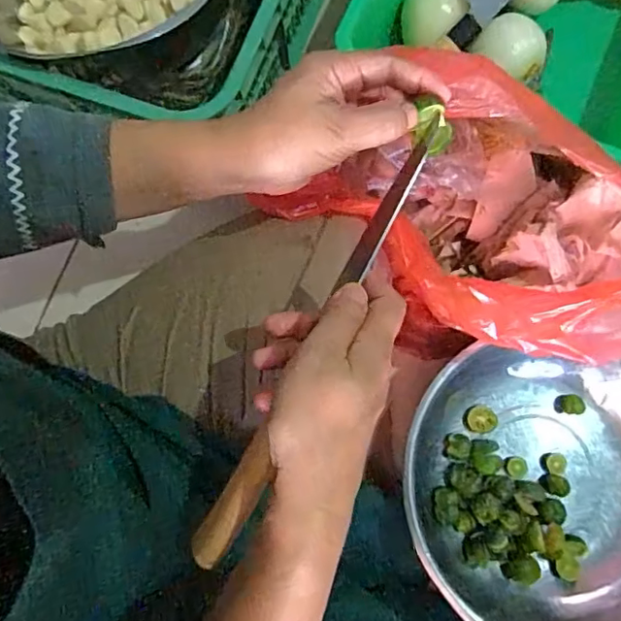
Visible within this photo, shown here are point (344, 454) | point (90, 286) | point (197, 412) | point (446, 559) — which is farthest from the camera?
point (90, 286)

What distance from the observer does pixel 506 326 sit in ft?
1.232

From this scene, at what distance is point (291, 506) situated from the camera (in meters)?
0.263

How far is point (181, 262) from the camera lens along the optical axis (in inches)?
17.83

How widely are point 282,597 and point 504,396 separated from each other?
0.342m

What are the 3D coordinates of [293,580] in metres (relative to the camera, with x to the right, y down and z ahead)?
(-0.007, 0.120, 0.258)

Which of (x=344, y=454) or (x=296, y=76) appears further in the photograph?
(x=296, y=76)

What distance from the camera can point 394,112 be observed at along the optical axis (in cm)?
30.5

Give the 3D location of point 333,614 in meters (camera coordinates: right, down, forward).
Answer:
(0.019, 0.237, 0.452)

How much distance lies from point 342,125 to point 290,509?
0.667ft

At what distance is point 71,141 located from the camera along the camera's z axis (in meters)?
0.321

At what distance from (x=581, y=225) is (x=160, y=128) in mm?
323

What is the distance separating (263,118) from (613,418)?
41.7cm

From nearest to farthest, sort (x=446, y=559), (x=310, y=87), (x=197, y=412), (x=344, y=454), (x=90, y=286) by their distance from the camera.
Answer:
1. (x=344, y=454)
2. (x=310, y=87)
3. (x=197, y=412)
4. (x=446, y=559)
5. (x=90, y=286)

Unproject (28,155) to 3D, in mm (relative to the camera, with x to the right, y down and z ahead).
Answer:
(-157, -88, 318)

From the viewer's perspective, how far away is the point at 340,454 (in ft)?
0.872

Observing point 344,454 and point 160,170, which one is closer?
point 344,454

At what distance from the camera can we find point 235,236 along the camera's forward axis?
44.6 centimetres

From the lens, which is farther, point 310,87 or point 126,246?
point 126,246

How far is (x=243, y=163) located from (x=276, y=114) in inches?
1.33

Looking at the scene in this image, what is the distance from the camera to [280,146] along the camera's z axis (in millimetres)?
317

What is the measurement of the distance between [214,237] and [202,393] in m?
0.128

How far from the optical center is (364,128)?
0.308m
